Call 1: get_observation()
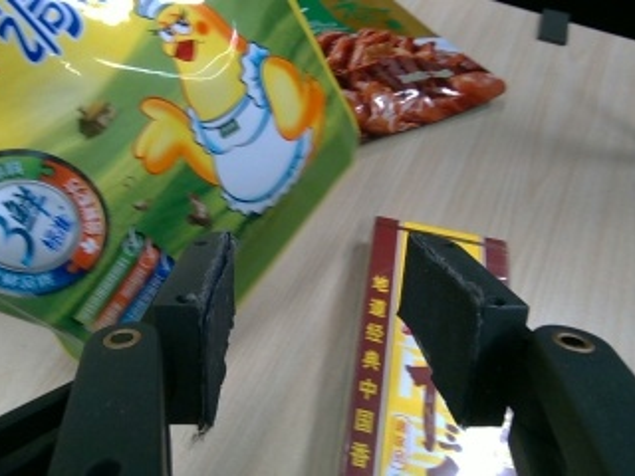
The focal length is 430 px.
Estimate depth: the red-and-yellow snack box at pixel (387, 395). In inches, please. 6.0
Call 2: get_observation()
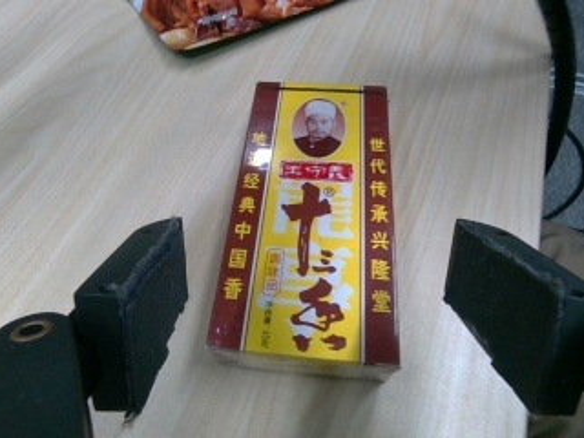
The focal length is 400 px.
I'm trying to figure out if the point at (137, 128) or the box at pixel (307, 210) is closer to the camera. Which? box at pixel (307, 210)
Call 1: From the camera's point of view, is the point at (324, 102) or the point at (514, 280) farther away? point at (514, 280)
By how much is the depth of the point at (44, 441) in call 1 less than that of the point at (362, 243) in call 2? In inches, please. 3.0
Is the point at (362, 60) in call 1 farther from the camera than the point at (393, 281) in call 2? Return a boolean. True
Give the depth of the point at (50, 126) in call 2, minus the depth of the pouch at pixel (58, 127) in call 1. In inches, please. 3.5
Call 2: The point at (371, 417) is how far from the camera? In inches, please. 5.1
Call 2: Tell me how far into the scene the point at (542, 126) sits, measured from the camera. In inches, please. 7.7
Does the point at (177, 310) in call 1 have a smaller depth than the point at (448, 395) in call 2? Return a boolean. True
